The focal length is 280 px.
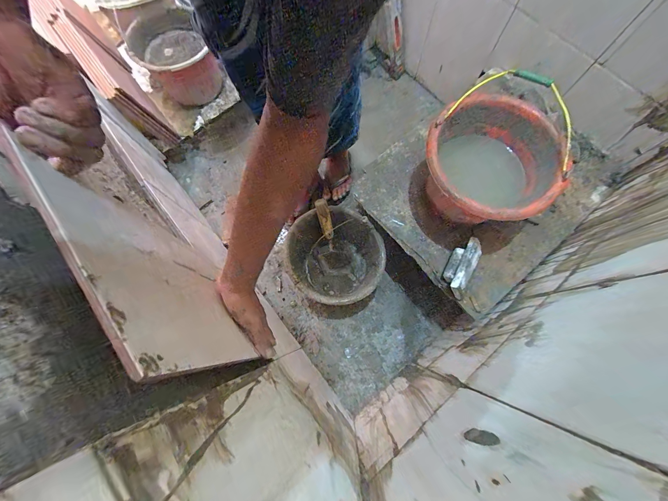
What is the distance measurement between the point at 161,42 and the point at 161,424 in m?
1.241

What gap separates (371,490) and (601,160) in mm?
1005

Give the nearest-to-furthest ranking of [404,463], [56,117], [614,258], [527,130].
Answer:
[56,117]
[404,463]
[614,258]
[527,130]

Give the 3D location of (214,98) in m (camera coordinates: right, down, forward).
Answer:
(-0.453, -0.577, 1.066)

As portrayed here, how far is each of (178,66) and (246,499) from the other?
1.256m

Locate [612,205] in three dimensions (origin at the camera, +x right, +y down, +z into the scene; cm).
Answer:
(71.5, -11.5, 71.9)

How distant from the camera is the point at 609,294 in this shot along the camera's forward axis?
1.375 ft

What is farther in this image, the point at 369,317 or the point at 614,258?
the point at 369,317

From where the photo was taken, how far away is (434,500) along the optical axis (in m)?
0.322

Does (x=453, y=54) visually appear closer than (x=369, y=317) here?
No

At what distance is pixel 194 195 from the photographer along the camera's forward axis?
3.520 feet

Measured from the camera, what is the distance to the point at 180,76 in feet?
3.414

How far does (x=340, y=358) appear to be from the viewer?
88.6 cm

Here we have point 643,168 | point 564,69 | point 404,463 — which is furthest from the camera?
point 564,69

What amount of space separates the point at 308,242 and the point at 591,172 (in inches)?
33.28

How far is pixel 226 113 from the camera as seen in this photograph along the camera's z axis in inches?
42.22

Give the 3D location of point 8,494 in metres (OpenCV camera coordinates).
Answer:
(-0.120, 0.090, 0.103)

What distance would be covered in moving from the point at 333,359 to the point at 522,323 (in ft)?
1.781

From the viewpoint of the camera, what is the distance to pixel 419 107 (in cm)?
116.5

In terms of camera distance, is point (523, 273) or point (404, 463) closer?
point (404, 463)

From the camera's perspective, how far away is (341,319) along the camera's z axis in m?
0.923

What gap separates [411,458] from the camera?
0.428 meters

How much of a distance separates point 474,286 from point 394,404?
1.156 feet
